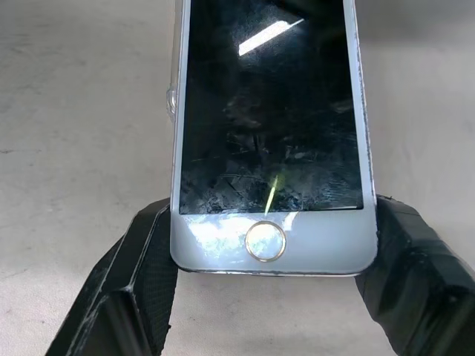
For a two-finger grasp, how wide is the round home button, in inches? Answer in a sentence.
That'd be about 0.4 inches.
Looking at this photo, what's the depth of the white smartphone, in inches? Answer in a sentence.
The depth is 3.1 inches.
